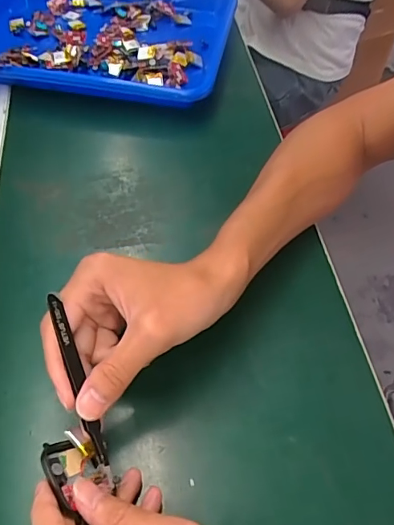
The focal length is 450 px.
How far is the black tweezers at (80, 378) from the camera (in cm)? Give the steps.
Opposite edges: (50, 293), (105, 465)
Real size across the view ≈ 10.8 cm
Size in pixels = √((105 - 50)² + (465 - 293)²) = 181 px
Distance = focal length · real size / size in pixels = 450 · 10.8 / 181 = 26.9 cm
